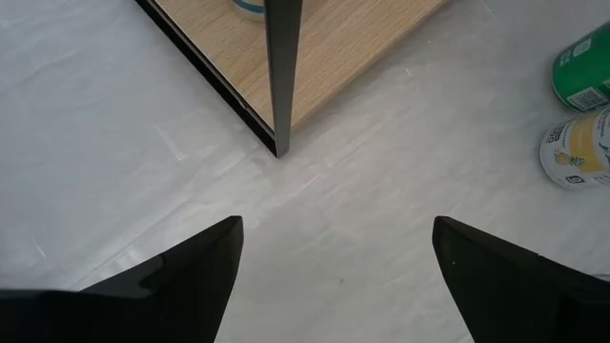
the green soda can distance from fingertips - 26 centimeters.
